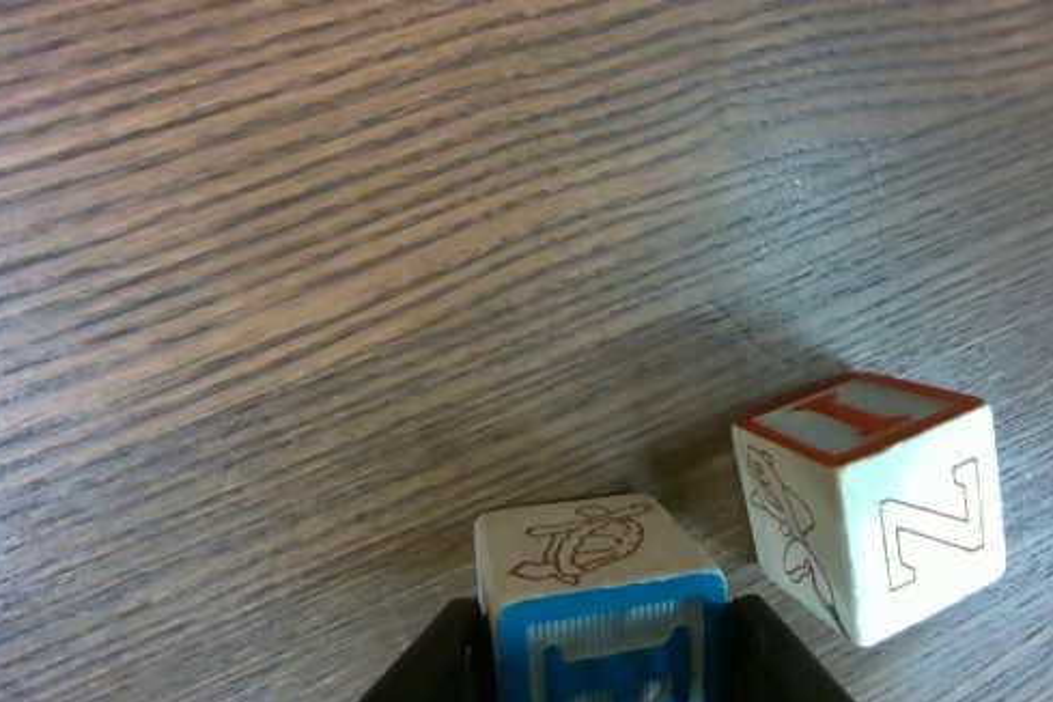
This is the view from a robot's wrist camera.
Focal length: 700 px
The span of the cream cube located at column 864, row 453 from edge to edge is 4.0 centimeters.
